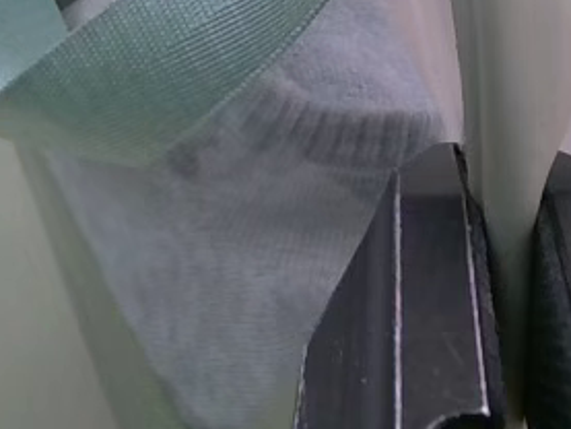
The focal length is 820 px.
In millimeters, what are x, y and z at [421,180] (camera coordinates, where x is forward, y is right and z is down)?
(75, 13, -3)

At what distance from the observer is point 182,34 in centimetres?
12.4

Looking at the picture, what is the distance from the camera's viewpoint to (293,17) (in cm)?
11.9

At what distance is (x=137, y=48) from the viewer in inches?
5.00

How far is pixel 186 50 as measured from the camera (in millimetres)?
125

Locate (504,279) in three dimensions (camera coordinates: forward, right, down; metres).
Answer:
(0.072, 0.020, 0.006)

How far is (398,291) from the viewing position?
0.064 m

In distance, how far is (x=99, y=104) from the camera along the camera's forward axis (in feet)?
0.439

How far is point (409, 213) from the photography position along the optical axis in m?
0.070

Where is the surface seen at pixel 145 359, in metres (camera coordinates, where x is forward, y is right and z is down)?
(0.160, -0.025, 0.026)

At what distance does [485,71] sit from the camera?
0.071 meters

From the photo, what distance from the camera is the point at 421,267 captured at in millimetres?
66
